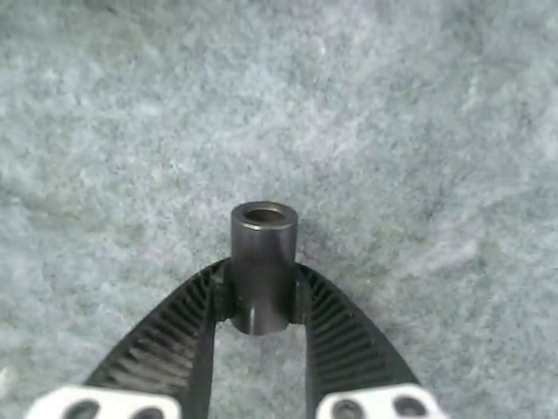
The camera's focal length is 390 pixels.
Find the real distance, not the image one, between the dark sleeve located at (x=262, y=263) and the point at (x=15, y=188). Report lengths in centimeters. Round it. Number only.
8
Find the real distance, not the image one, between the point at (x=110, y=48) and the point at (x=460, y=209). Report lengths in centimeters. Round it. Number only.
12
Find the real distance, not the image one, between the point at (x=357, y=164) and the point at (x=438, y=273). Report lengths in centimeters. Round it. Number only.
5
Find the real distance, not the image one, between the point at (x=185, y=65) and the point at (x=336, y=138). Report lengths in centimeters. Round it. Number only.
5
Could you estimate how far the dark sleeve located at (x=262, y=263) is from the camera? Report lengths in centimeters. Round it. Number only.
11
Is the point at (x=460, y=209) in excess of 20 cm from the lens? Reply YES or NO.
NO
